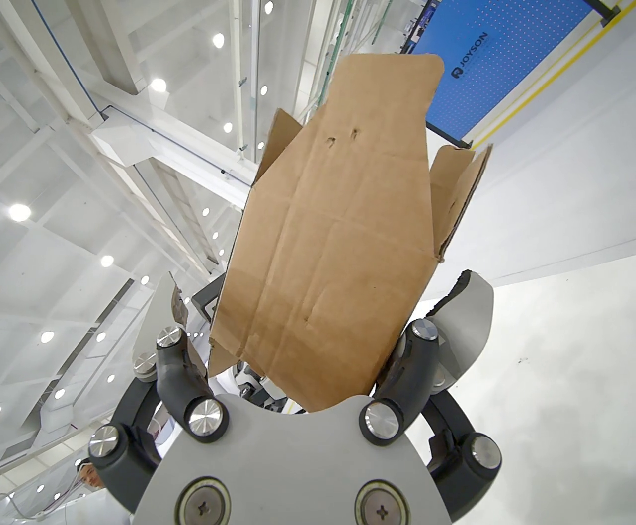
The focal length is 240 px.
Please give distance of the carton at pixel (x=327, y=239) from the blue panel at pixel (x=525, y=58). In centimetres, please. Around 266.2 centimetres.
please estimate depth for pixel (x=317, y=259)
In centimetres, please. Around 10.9 centimetres.
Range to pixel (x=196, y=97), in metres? Around 3.776 metres.
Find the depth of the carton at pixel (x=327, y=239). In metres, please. Around 0.107 metres.
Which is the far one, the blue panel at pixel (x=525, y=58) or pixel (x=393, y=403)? The blue panel at pixel (x=525, y=58).
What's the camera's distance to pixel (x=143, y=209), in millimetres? Around 4162 millimetres.
